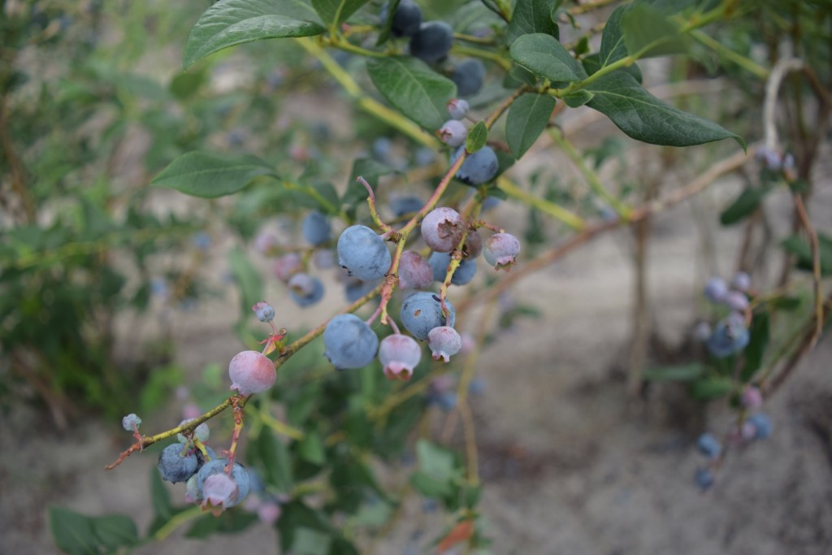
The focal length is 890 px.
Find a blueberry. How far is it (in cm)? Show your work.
Location: (349, 342)
Opposite edges: (330, 320), (370, 362)
Apparent span = √((370 - 330)² + (362 - 320)²) = 58 px
Physical span ≈ 1.5 cm
Depth = focal length · physical span / apparent span = 890 · 1.5 / 58 = 23.0 cm
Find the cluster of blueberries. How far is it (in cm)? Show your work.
Location: (733, 437)
Opposite edges: (695, 482), (762, 395)
Apparent span = √((762 - 695)² + (482 - 395)²) = 110 px
Physical span ≈ 5.4 cm
Depth = focal length · physical span / apparent span = 890 · 5.4 / 110 = 43.7 cm
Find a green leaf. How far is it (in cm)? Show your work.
Location: (652, 114)
Opposite edges: (588, 88), (744, 146)
Apparent span = √((744 - 588)² + (146 - 88)²) = 166 px
Physical span ≈ 4.6 cm
Depth = focal length · physical span / apparent span = 890 · 4.6 / 166 = 24.7 cm
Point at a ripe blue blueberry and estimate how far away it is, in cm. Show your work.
Location: (362, 253)
Opposite edges: (344, 230), (383, 276)
Apparent span = √((383 - 344)² + (276 - 230)²) = 60 px
Physical span ≈ 1.6 cm
Depth = focal length · physical span / apparent span = 890 · 1.6 / 60 = 23.7 cm
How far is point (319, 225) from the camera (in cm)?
33.1
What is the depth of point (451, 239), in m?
0.23
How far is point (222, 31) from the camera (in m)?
0.23
